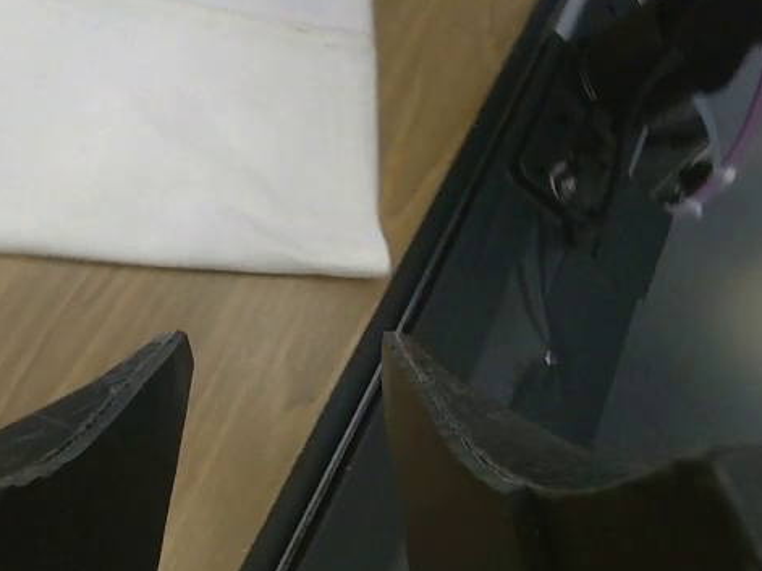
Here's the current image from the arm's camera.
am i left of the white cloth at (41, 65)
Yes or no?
no
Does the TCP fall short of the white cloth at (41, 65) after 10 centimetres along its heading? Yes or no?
yes
